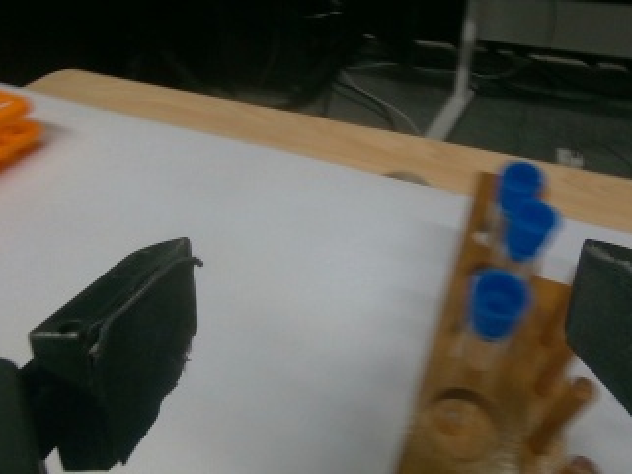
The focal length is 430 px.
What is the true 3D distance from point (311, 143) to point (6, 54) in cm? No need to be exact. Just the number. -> 116
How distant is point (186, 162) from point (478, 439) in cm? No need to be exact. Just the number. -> 35
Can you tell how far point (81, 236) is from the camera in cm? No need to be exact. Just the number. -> 35
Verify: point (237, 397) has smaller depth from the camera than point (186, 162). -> yep
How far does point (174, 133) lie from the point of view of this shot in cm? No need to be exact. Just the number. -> 44
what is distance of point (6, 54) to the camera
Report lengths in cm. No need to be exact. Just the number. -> 118
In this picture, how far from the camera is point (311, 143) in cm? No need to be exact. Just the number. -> 45
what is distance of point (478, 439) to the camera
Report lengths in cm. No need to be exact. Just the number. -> 13
